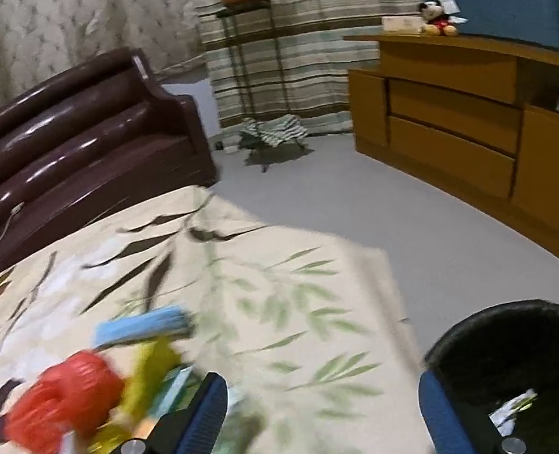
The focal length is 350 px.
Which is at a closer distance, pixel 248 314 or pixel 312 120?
pixel 248 314

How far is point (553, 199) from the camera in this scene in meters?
0.888

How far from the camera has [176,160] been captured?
176.7 cm

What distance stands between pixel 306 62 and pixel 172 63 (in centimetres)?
90.1

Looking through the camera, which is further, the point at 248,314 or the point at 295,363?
the point at 248,314

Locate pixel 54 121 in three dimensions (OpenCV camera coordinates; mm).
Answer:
(-1365, -702, 1726)

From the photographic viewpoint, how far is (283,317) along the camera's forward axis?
0.689 feet

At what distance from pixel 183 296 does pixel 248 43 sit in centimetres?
199.3

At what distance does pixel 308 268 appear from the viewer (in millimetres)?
244

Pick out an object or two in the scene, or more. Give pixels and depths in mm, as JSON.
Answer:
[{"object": "blue packet", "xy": [146, 326], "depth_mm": 217}, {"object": "yellow-green wrapper", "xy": [152, 373], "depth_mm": 169}, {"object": "wooden cabinet", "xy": [487, 148], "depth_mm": 1091}, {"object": "orange-red crumpled bag", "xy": [62, 408], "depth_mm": 150}, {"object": "plant stand", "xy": [249, 79], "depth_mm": 1997}, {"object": "floral tablecloth", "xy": [293, 278], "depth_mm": 239}]

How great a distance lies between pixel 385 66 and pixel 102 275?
4.698 ft

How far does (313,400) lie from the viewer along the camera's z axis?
15.7 centimetres

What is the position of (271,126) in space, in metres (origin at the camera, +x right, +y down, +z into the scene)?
(-0.057, -0.592, 1.980)

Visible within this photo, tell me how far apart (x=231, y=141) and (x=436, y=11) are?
1.552 metres

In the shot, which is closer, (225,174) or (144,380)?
(144,380)

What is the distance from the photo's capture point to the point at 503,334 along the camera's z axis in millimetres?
302

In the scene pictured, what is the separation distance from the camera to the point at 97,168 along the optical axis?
5.641 feet

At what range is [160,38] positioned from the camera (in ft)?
6.595
